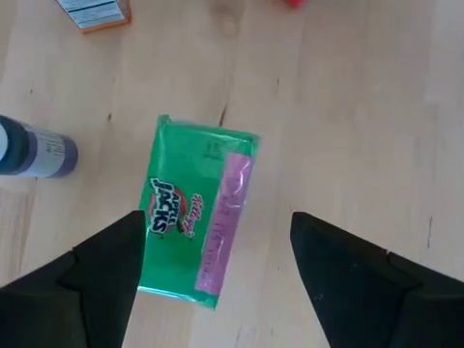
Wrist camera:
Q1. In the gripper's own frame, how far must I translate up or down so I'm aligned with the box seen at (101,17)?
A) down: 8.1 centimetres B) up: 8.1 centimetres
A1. B

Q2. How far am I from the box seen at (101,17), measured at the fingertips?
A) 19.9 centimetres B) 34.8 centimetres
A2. A

